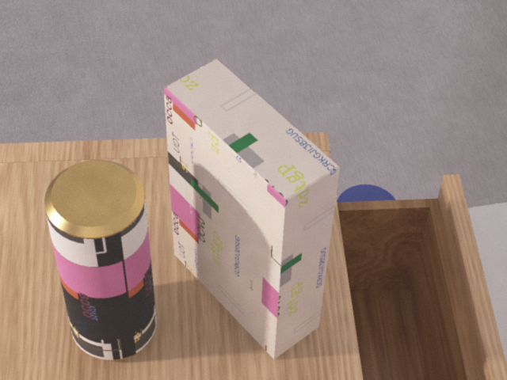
Question: How far are the box at pixel x=249, y=205 and the can at pixel x=103, y=257 from each other? Reply in plain English.
Answer: It comes to 8.2 centimetres.

Question: From this vantage point, how far off is the can at pixel x=103, y=257? Reply in plain English.
Answer: It's roughly 55.7 centimetres from the lens.

Question: Who is nearer to the camera, the box at pixel x=249, y=205 or the spot at pixel x=8, y=37? Reply in plain English.
Answer: The box at pixel x=249, y=205, I think.

Question: What's the distance between the spot at pixel x=227, y=321 and the spot at pixel x=8, y=37? Reply in plain English.
Answer: Around 174.8 centimetres, point to point.

Question: Camera distance of the spot at pixel x=384, y=179? Reply in plain English.
Answer: Approximately 205.3 centimetres.

